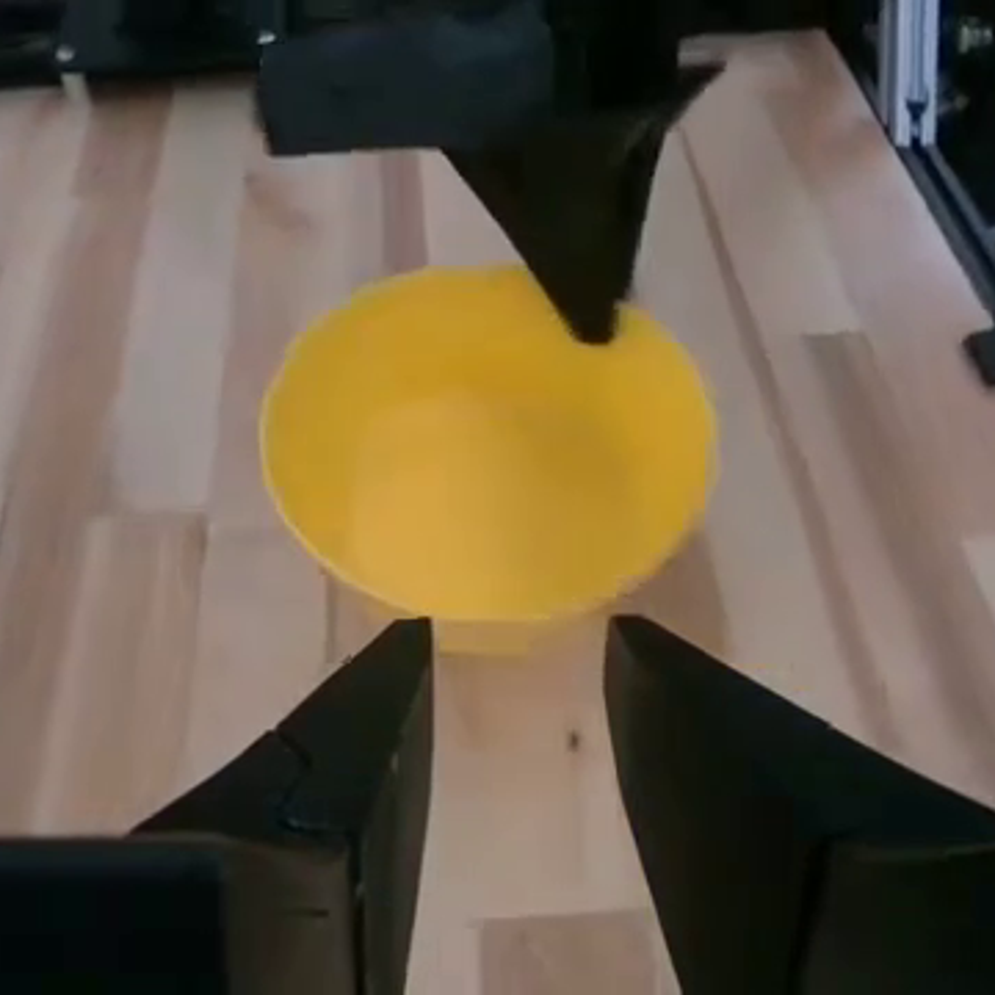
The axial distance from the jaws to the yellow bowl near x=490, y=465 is 16.9 cm.
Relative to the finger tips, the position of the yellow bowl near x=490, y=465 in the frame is higher.
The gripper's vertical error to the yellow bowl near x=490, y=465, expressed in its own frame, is 2.7 cm down.
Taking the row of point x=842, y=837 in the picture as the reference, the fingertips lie above it.
